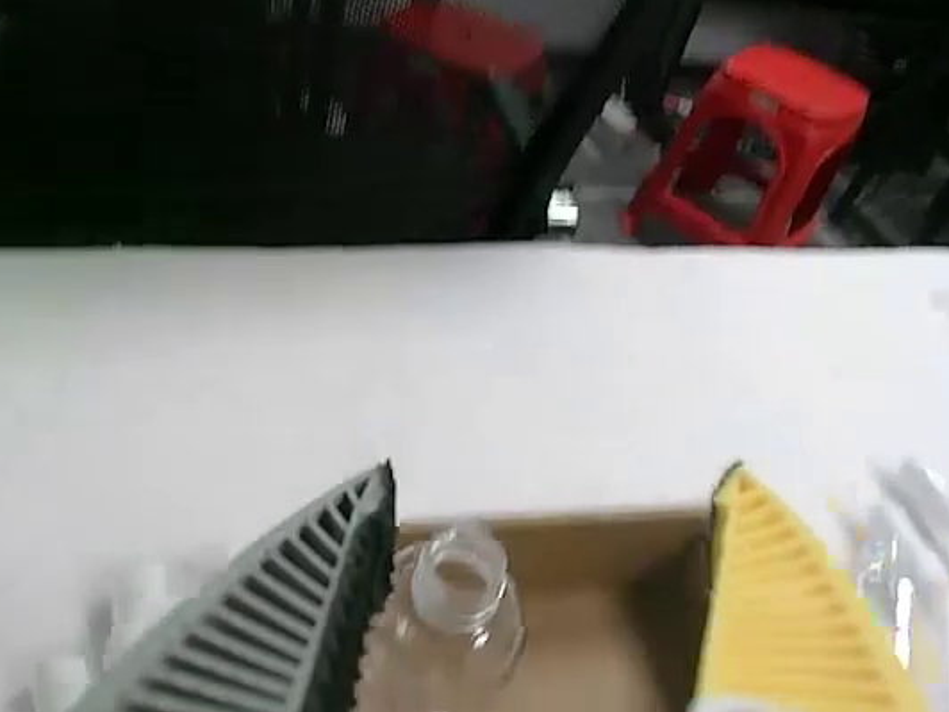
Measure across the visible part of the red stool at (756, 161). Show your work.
Actual span ≈ 33.7 cm
Edge pixels: (680, 128), (825, 192)
Span in pixels = sqrt((825 - 680)^2 + (192 - 128)^2) = 158 px
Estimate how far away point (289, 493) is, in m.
0.295
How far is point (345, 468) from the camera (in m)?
0.307
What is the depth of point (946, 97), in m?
2.050
